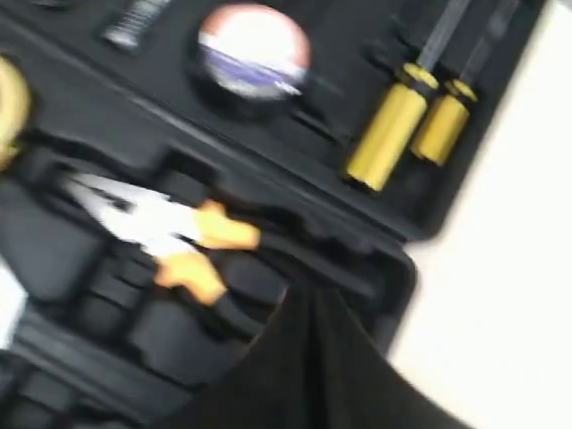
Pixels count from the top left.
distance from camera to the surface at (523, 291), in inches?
roughly 11.6 inches
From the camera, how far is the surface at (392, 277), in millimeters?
roughly 244 millimeters
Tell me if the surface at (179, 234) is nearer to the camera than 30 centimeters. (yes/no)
yes
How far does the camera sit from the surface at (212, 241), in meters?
roughly 0.236 meters
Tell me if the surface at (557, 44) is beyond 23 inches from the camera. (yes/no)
no
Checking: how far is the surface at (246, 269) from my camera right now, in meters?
roughly 0.238 meters
